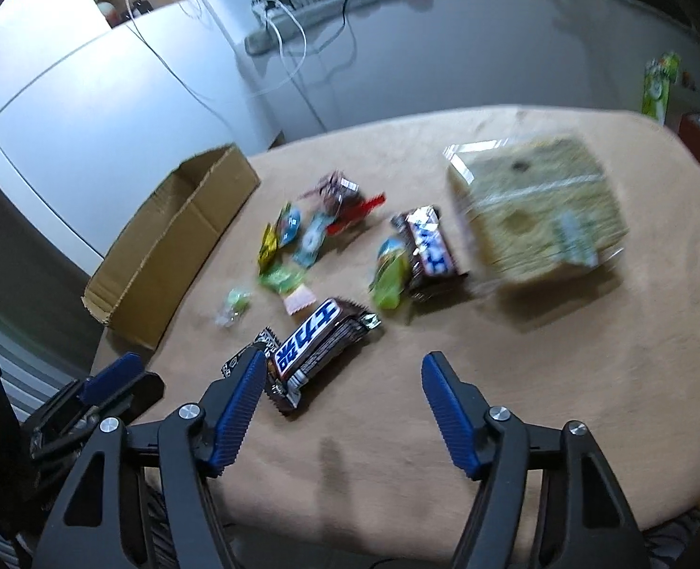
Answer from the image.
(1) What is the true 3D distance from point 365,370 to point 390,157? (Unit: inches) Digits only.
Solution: 8.5
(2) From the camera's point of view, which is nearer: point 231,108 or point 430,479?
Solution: point 430,479
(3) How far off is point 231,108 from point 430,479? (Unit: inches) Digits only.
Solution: 31.0
